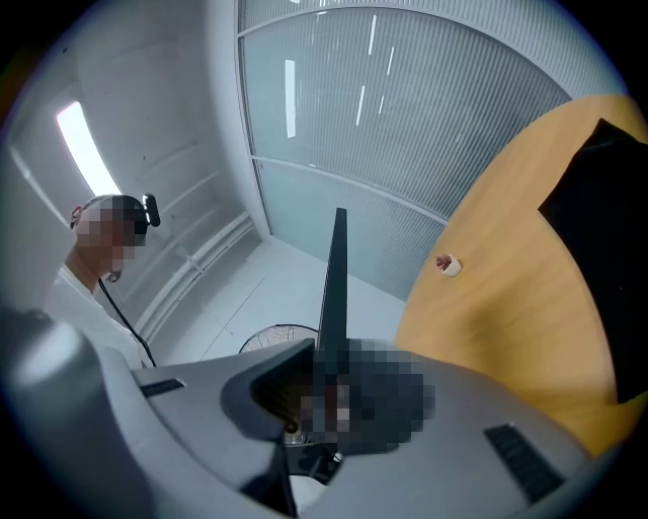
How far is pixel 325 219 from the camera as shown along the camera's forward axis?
146.7 centimetres

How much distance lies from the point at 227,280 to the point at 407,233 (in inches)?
92.20

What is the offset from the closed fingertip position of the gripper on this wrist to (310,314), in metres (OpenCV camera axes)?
(-0.187, 0.564, 1.679)

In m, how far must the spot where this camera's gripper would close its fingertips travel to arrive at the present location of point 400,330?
0.701

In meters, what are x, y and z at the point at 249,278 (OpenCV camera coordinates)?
(-1.099, 0.212, 2.051)

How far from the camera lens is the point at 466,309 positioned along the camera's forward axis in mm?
305

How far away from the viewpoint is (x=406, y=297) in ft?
5.631

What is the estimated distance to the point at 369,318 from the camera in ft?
5.617

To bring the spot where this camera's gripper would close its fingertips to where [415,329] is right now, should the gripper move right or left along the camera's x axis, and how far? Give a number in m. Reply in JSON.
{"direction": "right", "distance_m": 0.353}

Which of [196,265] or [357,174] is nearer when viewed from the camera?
[357,174]

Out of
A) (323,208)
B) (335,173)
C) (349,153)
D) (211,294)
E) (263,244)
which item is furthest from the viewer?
(263,244)

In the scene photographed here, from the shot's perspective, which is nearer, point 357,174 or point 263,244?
point 357,174

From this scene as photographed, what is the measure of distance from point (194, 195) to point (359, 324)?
2.926 meters

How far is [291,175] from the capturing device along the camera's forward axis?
4.132 feet

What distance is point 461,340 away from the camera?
0.271 metres

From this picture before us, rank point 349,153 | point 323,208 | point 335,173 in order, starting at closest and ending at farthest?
point 349,153 < point 335,173 < point 323,208

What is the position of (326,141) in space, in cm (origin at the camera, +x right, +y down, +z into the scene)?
(0.0, -84.7, 89.9)

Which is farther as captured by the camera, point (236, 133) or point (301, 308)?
point (301, 308)

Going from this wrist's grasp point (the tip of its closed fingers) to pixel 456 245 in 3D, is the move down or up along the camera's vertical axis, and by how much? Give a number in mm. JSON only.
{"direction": "up", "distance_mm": 121}

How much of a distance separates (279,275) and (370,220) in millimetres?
1416

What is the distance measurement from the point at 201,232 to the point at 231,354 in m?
1.874

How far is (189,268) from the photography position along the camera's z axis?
148.5 cm

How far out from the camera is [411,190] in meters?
0.881

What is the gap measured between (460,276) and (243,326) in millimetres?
2086

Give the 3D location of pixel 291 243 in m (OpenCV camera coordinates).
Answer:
(-0.504, -0.279, 2.137)

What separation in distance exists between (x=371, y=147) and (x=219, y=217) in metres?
2.515

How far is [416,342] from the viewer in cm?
46.5
